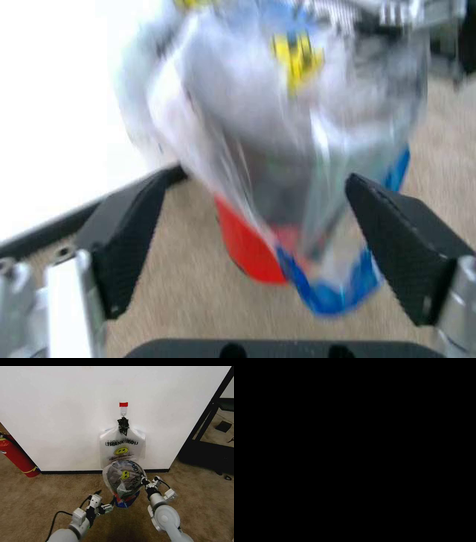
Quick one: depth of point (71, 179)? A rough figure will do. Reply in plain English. Approximately 494 mm.
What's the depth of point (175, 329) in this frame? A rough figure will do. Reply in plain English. Looks like 458 mm.
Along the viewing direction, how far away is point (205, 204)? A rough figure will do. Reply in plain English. I'd say 610 mm.
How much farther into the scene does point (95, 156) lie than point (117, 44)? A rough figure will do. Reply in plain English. Just about 163 mm.
